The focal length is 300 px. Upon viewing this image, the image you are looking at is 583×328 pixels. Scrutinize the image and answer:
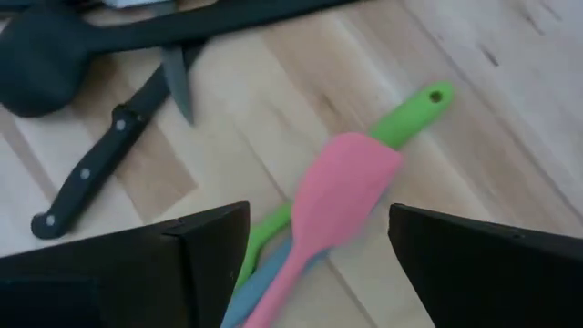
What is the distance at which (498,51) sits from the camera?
6.29 inches

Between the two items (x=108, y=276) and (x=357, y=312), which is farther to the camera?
(x=357, y=312)

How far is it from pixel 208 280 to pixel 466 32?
0.18m

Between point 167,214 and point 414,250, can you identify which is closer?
point 414,250

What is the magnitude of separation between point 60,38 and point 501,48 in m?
0.26

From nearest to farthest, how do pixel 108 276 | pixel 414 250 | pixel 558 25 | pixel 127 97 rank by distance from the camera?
1. pixel 108 276
2. pixel 414 250
3. pixel 558 25
4. pixel 127 97

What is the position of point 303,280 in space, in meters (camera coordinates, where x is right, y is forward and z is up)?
(0.007, 0.179, -0.068)

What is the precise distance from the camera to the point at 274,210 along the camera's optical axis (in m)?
0.18

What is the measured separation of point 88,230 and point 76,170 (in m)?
0.04

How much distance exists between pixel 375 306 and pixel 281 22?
17.9 centimetres

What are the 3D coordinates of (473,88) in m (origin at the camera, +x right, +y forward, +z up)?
(0.099, 0.162, 0.043)

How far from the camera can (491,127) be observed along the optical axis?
0.16 meters

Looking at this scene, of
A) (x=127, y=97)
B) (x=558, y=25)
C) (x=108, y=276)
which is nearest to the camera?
(x=108, y=276)

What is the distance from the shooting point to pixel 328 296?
17.7 cm

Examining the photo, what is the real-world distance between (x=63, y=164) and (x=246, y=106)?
0.14 metres

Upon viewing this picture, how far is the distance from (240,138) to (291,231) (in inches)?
2.56

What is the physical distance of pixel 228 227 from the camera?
0.288 feet

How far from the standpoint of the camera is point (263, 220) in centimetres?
18.3

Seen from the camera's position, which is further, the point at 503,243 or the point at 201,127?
the point at 201,127

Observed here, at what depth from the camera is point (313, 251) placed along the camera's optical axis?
164mm

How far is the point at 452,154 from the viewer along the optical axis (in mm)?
165

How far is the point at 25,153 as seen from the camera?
21.4cm

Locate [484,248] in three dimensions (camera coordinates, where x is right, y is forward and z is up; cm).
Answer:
(4.2, 6.5, -1.8)
